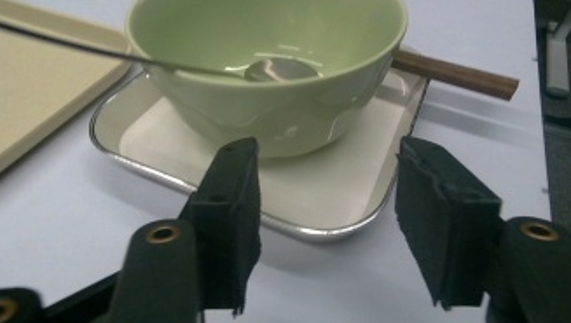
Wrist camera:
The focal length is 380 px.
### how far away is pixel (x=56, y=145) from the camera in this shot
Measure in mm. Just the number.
204

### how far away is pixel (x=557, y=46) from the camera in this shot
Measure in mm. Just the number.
1410

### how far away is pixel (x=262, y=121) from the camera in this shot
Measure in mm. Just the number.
143

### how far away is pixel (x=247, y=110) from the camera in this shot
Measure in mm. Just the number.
137

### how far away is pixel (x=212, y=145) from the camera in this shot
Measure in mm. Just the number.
202

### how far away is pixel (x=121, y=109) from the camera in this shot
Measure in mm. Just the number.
205

